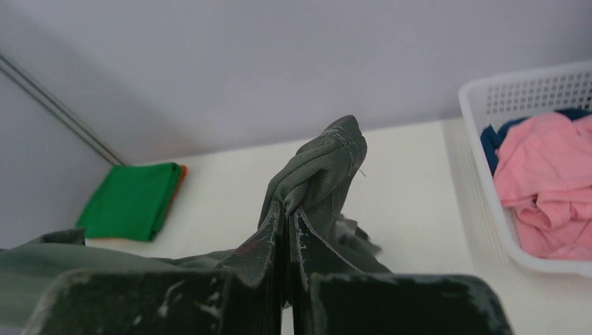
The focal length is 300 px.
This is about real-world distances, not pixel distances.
Q1. Please determine how far apart pixel (x=404, y=133) and pixel (x=465, y=109) are. Roughly is fine.
A1. 164 mm.

Q2. Depth estimate for pixel (x=352, y=162), please. Roughly is fine.
A2. 155 mm.

Q3. What's the depth to pixel (x=433, y=185)? Roughly is fine.
A3. 547 mm.

